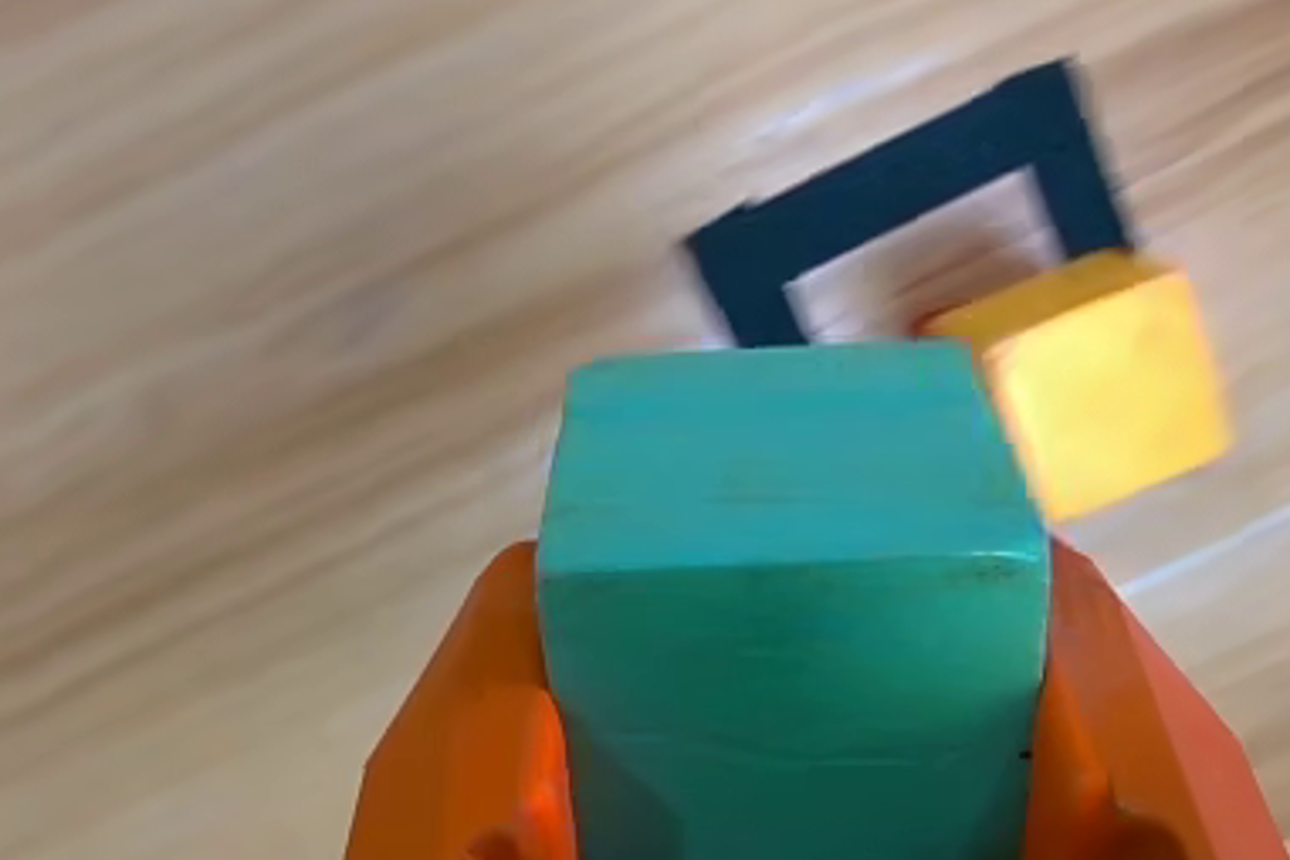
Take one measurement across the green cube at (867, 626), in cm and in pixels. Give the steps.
Actual size: about 4.6 cm
Edges: (544, 637), (1051, 621)
Size in pixels = sqrt((1051 - 544)^2 + (637 - 621)^2) = 507 px
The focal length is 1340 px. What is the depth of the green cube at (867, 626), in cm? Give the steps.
Depth = focal length * actual size / size in pixels = 1340 * 4.6 / 507 = 12.2 cm
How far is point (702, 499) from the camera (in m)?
0.12
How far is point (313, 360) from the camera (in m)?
0.32
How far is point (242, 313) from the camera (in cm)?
31.4
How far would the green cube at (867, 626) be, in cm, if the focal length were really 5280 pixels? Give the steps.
Depth = focal length * actual size / size in pixels = 5280 * 4.6 / 507 = 47.9 cm
